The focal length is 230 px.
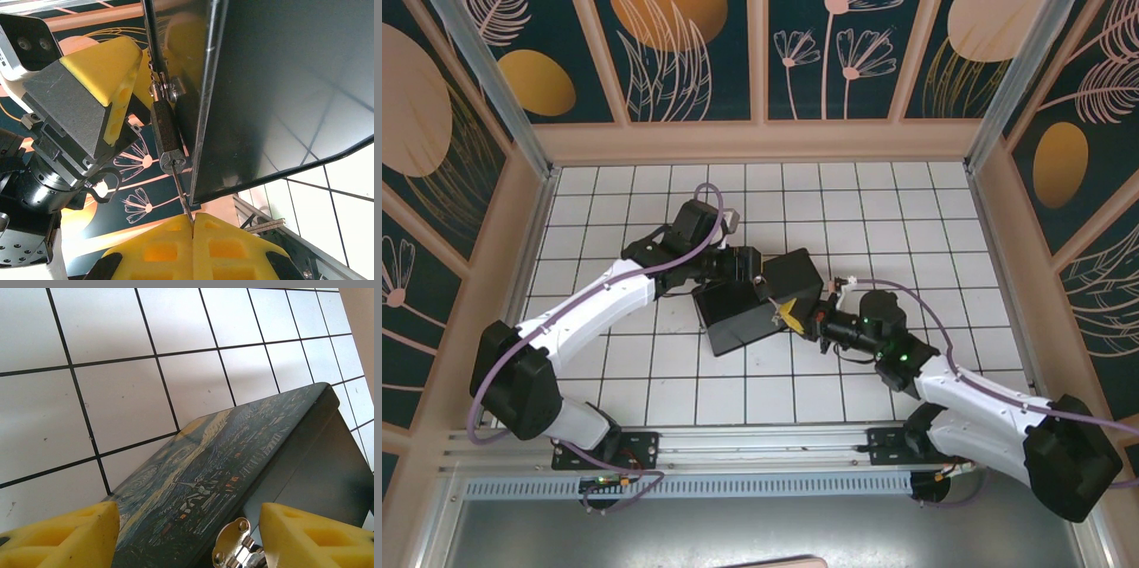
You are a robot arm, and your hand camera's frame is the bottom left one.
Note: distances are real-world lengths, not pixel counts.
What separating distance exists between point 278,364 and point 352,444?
0.27m

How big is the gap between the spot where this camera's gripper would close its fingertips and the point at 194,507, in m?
0.02

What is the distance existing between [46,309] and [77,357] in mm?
58

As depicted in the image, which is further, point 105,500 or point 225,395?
point 225,395

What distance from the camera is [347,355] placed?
0.50m

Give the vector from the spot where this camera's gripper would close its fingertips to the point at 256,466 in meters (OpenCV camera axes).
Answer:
(0.033, -0.016, 0.020)

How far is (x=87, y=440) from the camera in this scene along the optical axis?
24.1 cm

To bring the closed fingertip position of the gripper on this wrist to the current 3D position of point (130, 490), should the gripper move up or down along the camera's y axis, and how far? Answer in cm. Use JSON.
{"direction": "down", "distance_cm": 2.0}

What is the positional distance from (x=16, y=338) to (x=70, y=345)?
48 millimetres

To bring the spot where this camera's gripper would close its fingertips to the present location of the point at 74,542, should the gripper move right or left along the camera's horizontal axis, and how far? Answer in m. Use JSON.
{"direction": "left", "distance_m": 0.031}

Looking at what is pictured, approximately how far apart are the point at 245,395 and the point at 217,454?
0.22 meters

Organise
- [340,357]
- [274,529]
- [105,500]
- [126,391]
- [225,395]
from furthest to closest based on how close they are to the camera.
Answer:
[340,357]
[225,395]
[126,391]
[105,500]
[274,529]

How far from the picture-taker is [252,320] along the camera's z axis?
38.0cm

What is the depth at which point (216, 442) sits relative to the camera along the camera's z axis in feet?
0.56

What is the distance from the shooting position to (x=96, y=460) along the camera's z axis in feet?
0.80

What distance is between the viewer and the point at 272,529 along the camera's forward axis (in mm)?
82

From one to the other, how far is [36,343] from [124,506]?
7.38 inches

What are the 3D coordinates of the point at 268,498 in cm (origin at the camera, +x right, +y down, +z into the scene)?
(3.9, 3.2, 10.7)

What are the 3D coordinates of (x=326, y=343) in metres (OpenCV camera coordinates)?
(0.290, -0.176, 0.470)

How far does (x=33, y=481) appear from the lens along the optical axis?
0.21 metres

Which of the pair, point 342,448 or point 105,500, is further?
point 105,500

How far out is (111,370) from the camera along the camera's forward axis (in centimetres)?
26.3

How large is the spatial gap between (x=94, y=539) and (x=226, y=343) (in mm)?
332

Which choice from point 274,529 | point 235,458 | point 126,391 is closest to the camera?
point 274,529

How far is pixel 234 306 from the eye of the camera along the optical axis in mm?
364

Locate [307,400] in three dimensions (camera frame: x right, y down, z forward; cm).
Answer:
(7.4, -1.8, 14.0)
